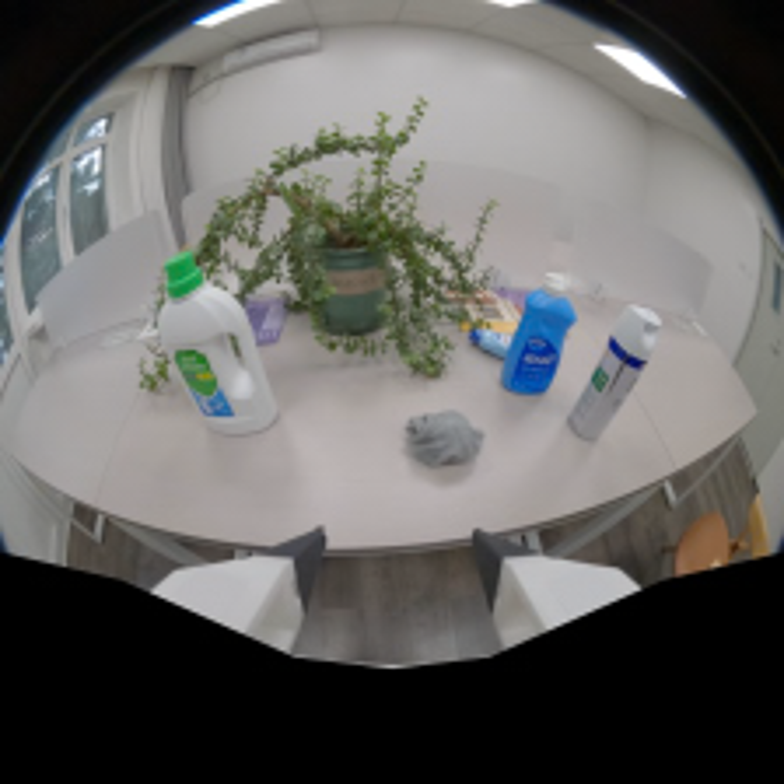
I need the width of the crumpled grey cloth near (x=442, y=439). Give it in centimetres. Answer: roughly 8.7 centimeters
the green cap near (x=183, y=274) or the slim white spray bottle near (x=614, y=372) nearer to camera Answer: the green cap
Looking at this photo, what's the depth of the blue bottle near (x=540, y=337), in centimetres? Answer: roughly 38.2 centimeters
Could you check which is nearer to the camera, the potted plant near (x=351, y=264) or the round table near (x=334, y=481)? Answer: the round table
